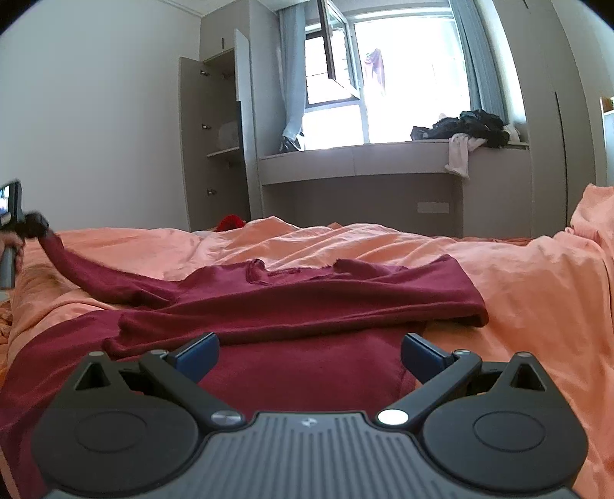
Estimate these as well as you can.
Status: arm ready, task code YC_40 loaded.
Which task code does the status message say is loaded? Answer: YC_40
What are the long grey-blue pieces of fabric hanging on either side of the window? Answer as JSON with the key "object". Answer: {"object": "curtains"}
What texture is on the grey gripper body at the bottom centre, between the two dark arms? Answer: Parallel raised ridges
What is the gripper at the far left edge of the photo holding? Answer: It is holding the end of a maroon piece of clothing.
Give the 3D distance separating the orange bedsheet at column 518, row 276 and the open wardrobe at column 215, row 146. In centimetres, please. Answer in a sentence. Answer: A string stretched from the orange bedsheet at column 518, row 276 to the open wardrobe at column 215, row 146 would measure 238cm.
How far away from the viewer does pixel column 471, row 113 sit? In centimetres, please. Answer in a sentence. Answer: Seen from the camera, pixel column 471, row 113 lies at a depth of 137cm.
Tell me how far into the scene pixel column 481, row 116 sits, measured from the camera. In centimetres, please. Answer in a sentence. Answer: As far as I can tell, pixel column 481, row 116 is 131cm from the camera.
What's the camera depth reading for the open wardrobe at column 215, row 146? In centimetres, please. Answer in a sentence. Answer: Along the camera's viewing axis, the open wardrobe at column 215, row 146 is 213cm out.
